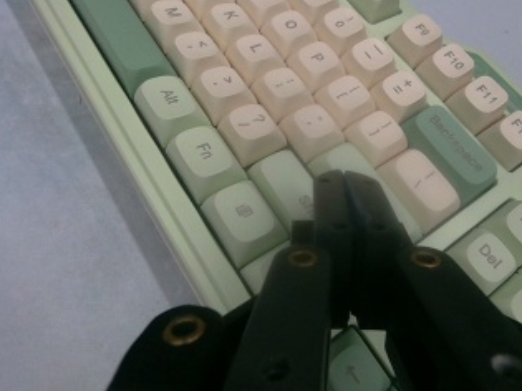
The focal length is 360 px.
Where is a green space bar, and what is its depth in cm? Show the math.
Pixel: (123, 38)
Endpoints: (100, 46), (140, 21)
Size in pixels = √((140 - 100)² + (46 - 21)²) = 47 px
Actual size ≈ 1.7 cm
Depth = focal length · actual size / size in pixels = 360 · 1.7 / 47 = 13.0 cm
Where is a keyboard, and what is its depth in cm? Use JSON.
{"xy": [254, 90], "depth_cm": 12.9}
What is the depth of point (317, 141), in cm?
12.0
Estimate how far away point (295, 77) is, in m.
0.130
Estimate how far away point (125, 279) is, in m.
0.115
